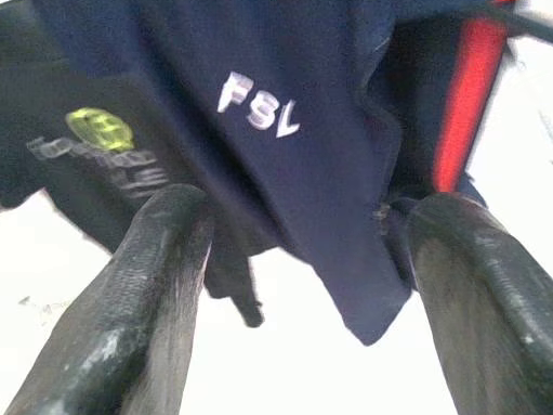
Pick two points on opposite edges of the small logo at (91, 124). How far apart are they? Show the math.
Physical size ≈ 8.4 cm
Edge pixels: (69, 113), (133, 145)
Size in the image = sqrt((133 - 69)^2 + (145 - 113)^2) = 72 px
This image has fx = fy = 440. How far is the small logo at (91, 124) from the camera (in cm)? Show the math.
Distance from the camera = focal length * physical size / size in the image = 440 * 8.4 / 72 = 51.3 cm
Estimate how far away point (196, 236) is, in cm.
8.4
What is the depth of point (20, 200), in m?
0.665
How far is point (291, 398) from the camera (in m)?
0.813
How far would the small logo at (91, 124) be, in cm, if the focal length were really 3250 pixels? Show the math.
Distance from the camera = focal length * physical size / size in the image = 3250 * 8.4 / 72 = 379.2 cm
